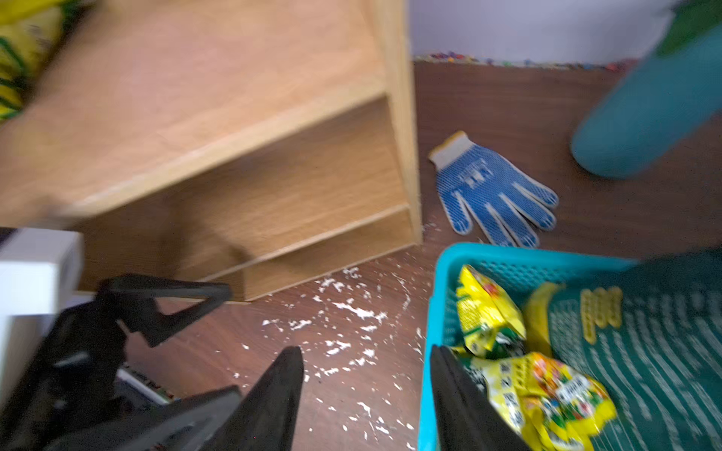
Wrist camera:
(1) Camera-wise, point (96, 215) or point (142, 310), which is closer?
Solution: Point (96, 215).
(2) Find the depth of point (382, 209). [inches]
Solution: 10.1 inches.
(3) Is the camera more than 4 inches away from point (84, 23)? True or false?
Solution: True.
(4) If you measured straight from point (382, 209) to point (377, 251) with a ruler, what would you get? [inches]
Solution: 6.2 inches.
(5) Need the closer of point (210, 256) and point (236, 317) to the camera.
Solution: Point (210, 256).
